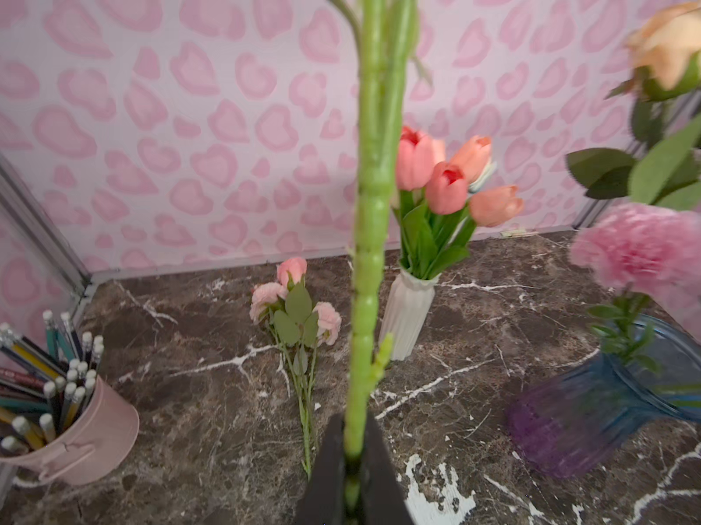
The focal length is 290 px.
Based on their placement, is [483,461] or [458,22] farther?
[458,22]

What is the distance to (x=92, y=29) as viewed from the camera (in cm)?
35.9

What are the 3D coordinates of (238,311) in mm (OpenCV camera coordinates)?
(-202, 83, 531)

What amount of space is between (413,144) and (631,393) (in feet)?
0.954

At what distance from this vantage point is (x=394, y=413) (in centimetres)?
43.6

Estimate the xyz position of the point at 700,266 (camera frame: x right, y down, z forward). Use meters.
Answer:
(0.204, 0.002, 0.171)

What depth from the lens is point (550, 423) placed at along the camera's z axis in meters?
0.358

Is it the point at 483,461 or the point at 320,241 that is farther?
the point at 320,241

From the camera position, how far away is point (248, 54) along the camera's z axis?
41.3cm

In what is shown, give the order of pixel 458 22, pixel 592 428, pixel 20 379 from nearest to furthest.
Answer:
pixel 20 379, pixel 592 428, pixel 458 22

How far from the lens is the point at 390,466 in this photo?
0.071 meters

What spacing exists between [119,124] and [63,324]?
11.11 inches

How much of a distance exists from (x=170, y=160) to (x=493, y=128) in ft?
1.922

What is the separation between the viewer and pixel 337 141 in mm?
524

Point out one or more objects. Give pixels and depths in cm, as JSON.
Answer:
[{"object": "pink peony stem", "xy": [369, 218], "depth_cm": 5.7}]

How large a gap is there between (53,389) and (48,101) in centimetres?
36.3

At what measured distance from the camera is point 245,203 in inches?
22.16

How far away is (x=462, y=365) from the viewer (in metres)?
0.495
